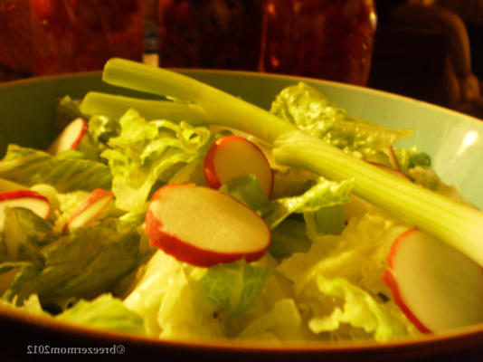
the shredded lettuce at 332,122 rearward offset from the sliced radish at 204,226 (centimeters): 6.6
the pale green celery at 197,96 or the point at 478,242 farther away: pale green celery at 197,96
depth reading for the point at 126,10 (centimeters): 33.1
